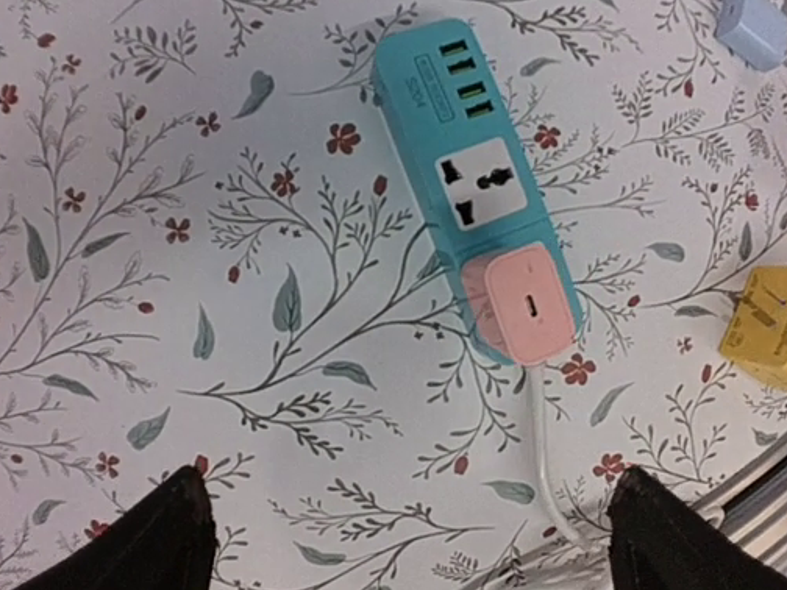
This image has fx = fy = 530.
Q: The pink plug would linger in the frame longest under a pan in which direction, right or left?
1: right
2: left
A: 1
Q: After a horizontal flip (left swapped with right), which half of the image would the pink plug be in, right or left?
1: left
2: right
A: 1
Q: Trimming the picture strip by strip from its top, does the blue power strip survive longer than the pink plug?
1: no
2: yes
A: 1
